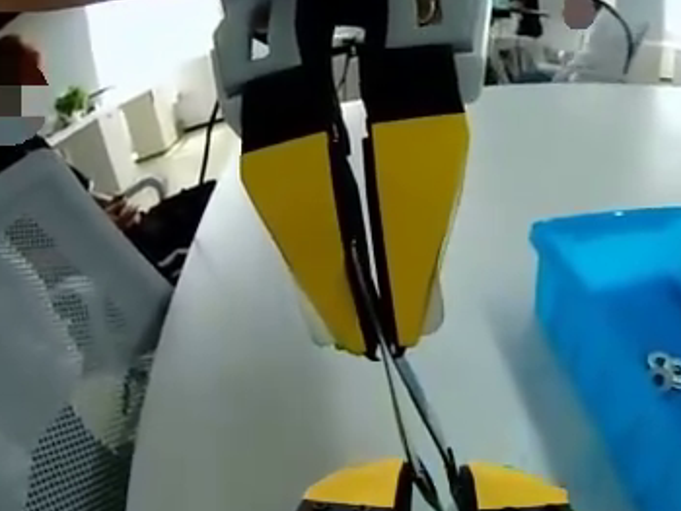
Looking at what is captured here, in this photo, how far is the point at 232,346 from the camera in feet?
0.80

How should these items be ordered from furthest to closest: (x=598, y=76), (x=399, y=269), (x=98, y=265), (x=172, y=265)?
(x=598, y=76) > (x=172, y=265) > (x=98, y=265) > (x=399, y=269)

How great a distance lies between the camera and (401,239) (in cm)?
8.0

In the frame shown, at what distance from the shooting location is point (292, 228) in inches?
3.30

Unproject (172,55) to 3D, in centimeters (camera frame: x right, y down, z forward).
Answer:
(-187.2, -205.9, 371.9)

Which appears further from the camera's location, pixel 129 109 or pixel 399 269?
pixel 129 109

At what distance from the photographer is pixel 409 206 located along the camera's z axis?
0.08 metres

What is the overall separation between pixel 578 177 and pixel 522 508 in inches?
14.32

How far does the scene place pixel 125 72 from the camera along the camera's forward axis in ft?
12.03

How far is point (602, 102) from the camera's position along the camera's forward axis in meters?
0.59

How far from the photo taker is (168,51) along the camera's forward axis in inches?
145.04

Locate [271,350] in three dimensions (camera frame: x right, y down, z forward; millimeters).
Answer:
(-41, 54, 234)

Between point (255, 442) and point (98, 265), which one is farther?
point (98, 265)

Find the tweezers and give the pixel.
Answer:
(399, 387)

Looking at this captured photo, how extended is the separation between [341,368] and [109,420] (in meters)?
0.15

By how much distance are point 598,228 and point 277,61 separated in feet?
0.61

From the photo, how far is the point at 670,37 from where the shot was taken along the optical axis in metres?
2.82

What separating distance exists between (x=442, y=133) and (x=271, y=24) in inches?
2.39
